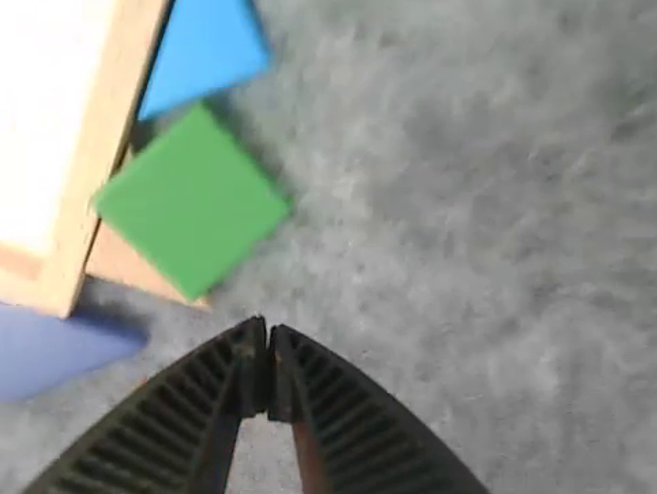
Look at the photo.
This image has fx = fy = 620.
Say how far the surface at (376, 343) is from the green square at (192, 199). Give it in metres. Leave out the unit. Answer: 0.070
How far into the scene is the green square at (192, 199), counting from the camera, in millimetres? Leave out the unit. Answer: 151
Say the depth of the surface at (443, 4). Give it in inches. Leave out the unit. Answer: 5.8
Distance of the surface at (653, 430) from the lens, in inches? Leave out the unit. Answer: 7.8
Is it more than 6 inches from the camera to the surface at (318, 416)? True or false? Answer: false
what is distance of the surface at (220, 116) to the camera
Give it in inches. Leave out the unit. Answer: 6.1
